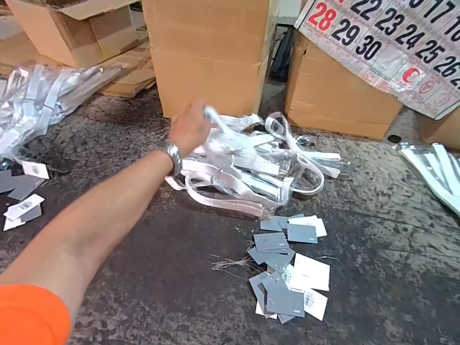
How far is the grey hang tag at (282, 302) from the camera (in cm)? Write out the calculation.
Opposite edges: (266, 299), (303, 304)
Actual size: about 7.1 cm
Size in pixels = sqrt((303 - 266)^2 + (304 - 299)^2) = 37 px
Focal length: about 220 px
Depth = focal length * actual size / size in pixels = 220 * 7.1 / 37 = 42.2 cm
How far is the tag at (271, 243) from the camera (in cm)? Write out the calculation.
Opposite edges: (255, 246), (288, 243)
Actual size: about 7.5 cm
Size in pixels = sqrt((288 - 255)^2 + (246 - 243)^2) = 33 px
Depth = focal length * actual size / size in pixels = 220 * 7.5 / 33 = 50.0 cm
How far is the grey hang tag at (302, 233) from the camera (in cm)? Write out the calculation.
Opposite edges: (287, 232), (316, 235)
Actual size: about 6.9 cm
Size in pixels = sqrt((316 - 287)^2 + (235 - 232)^2) = 29 px
Depth = focal length * actual size / size in pixels = 220 * 6.9 / 29 = 52.3 cm
